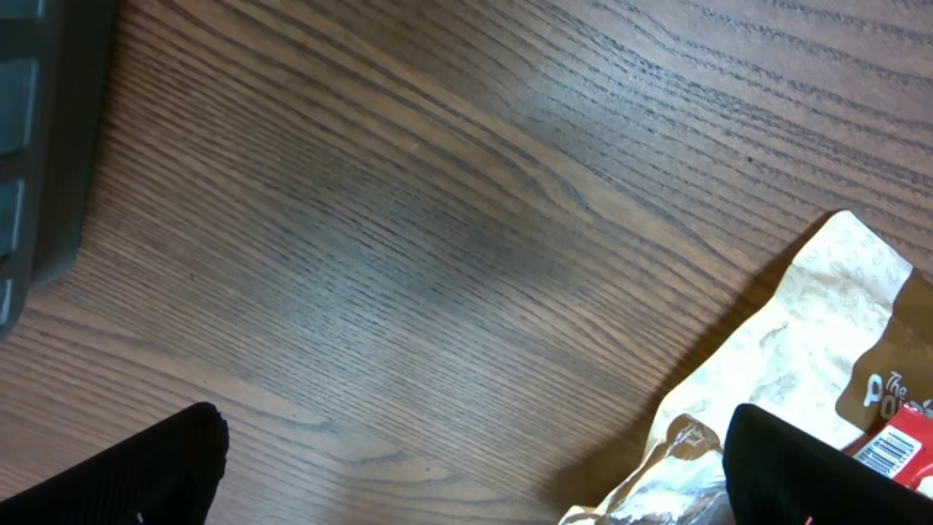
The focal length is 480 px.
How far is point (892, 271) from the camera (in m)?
0.185
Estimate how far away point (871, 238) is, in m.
0.182
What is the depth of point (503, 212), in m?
0.186
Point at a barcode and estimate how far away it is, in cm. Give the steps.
Position in the image: (892, 449)
Endpoints: (874, 437), (902, 465)
Span in pixels = √((902 - 874)² + (465 - 437)²) = 40 px
Actual span ≈ 1.5 cm
Distance = focal length × actual span / span in pixels = 480 × 1.5 / 40 = 18.0 cm
